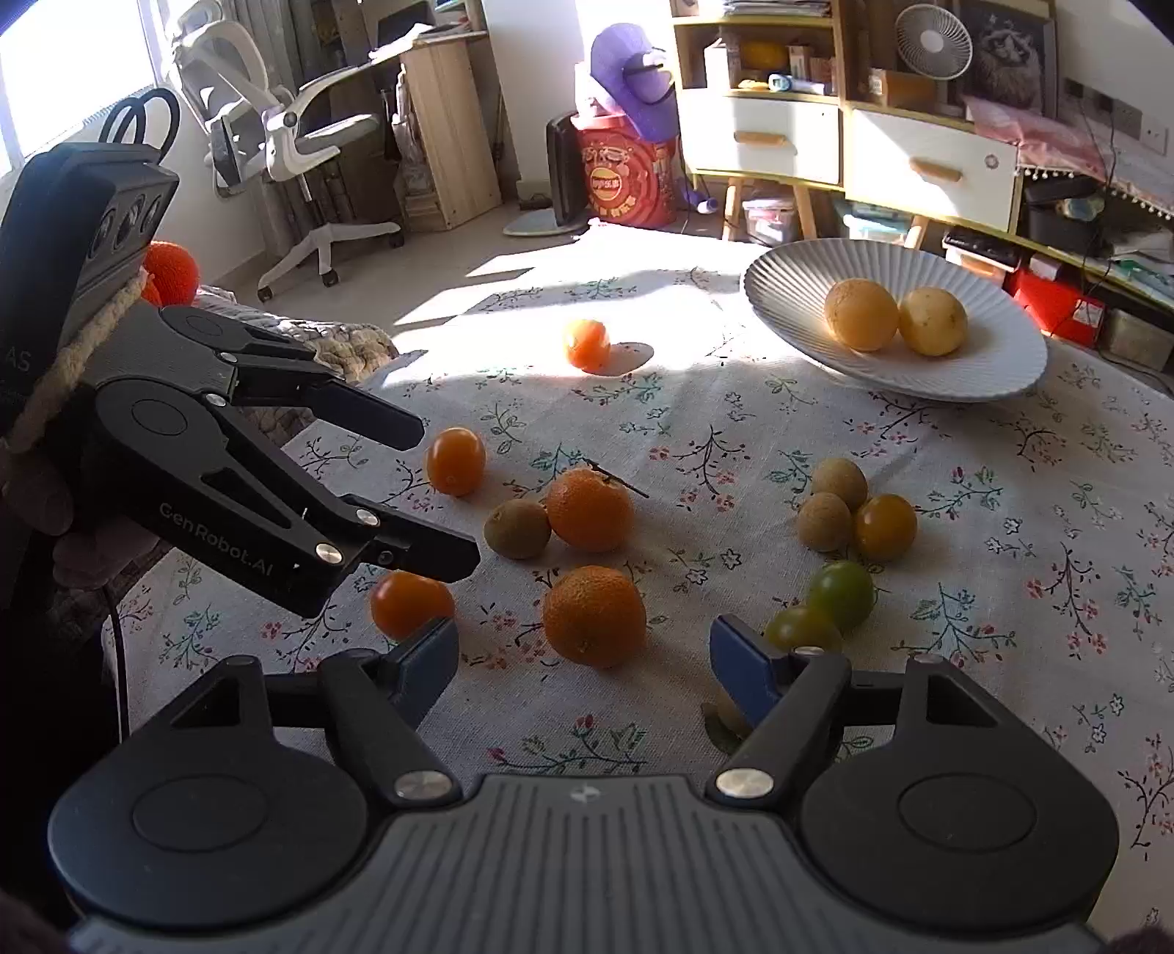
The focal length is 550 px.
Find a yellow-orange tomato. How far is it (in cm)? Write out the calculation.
Location: (585, 339)
Edge pixels: (564, 345), (610, 345)
Span in pixels = 610 - 564 = 46 px
True span ≈ 2.7 cm
Distance = focal length × true span / span in pixels = 550 × 2.7 / 46 = 32.3 cm
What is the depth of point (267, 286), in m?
1.550
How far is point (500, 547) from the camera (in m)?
0.226
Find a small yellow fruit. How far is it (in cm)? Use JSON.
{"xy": [931, 312], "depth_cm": 26.7}
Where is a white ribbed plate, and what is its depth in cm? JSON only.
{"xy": [1000, 359], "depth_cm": 24.9}
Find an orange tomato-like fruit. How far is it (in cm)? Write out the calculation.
Location: (454, 461)
Edge pixels: (448, 495), (462, 428)
Span in pixels = √((462 - 448)² + (495 - 428)²) = 68 px
True span ≈ 3.4 cm
Distance = focal length × true span / span in pixels = 550 × 3.4 / 68 = 27.5 cm
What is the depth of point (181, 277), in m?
0.423
